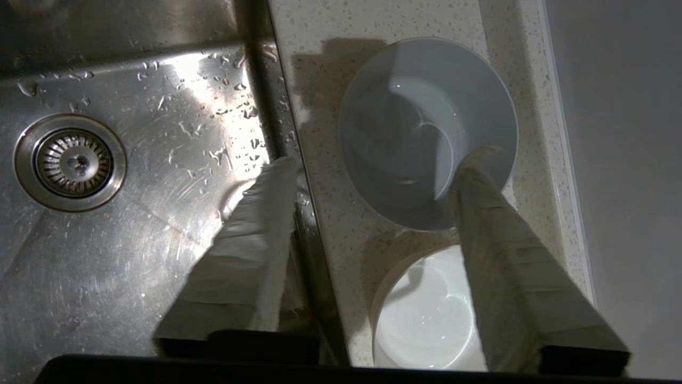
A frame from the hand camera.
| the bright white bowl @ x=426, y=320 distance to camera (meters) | 0.27 |
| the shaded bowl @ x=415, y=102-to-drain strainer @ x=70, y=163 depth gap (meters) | 0.14 |
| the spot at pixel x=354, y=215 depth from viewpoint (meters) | 0.26 |
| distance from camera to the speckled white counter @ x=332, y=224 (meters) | 0.25 |
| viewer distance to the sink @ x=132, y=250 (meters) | 0.43 |
